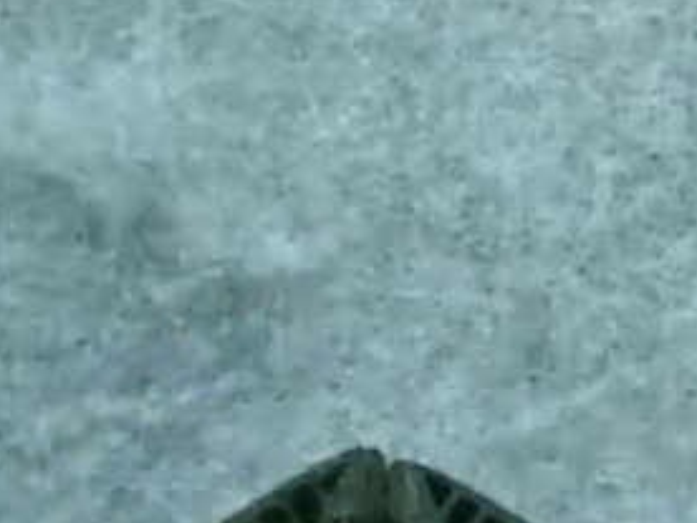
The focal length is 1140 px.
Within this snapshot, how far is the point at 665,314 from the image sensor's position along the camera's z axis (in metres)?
0.14

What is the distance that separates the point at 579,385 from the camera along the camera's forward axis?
0.14 meters

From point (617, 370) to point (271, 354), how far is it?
0.04 metres

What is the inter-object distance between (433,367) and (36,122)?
5.7 cm

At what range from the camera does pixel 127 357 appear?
0.14 metres

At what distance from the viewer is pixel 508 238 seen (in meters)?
0.14

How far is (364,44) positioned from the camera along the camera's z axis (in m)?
0.14

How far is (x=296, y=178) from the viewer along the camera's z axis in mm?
141

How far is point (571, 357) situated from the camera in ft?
0.45

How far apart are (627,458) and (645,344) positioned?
0.01 metres

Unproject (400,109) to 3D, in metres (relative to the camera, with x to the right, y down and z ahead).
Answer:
(0.006, -0.019, 0.141)

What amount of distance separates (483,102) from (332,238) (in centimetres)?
2.5

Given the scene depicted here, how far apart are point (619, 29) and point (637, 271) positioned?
0.03 metres

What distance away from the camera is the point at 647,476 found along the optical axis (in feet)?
0.44

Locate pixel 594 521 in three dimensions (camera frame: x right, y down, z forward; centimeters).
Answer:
(2.9, 3.1, 13.3)

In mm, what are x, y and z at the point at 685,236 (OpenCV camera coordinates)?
(41, -3, 137)

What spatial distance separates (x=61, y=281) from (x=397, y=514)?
52 mm

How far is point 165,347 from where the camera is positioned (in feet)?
0.46
